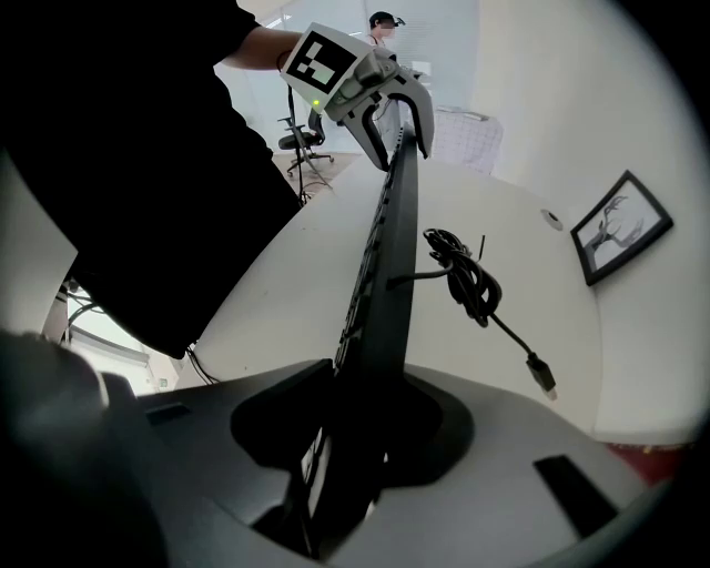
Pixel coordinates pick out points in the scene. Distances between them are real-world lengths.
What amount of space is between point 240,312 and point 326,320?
12.8cm

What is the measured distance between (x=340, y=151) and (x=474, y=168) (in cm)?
190.8

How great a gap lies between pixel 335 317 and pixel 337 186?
27.6cm

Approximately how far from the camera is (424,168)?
340mm

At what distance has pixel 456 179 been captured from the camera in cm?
30.8

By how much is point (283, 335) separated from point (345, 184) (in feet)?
1.012

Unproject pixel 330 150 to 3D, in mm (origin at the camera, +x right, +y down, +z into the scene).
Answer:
(-402, -2040, 2211)

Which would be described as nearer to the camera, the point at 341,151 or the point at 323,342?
the point at 323,342

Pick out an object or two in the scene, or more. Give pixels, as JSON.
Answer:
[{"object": "keyboard", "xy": [388, 256]}]

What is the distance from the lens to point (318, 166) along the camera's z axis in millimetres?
2040

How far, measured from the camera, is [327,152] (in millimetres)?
2251

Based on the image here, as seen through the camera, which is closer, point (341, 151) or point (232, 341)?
point (232, 341)

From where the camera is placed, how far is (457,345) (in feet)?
0.511

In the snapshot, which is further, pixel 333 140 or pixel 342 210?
pixel 333 140

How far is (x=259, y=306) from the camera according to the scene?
0.670 feet

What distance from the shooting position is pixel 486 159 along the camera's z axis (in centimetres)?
104.8

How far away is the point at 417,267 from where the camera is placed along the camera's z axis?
207 mm

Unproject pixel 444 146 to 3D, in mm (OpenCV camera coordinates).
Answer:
(797, -1207, 1165)
